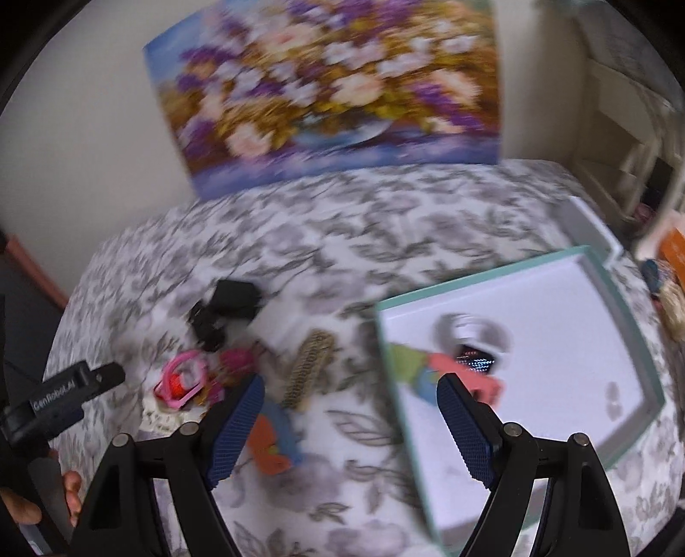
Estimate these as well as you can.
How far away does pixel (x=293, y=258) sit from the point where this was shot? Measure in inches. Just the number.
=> 13.0
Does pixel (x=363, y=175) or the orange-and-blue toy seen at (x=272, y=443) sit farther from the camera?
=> pixel (x=363, y=175)
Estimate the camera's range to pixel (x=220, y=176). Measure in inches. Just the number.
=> 17.7
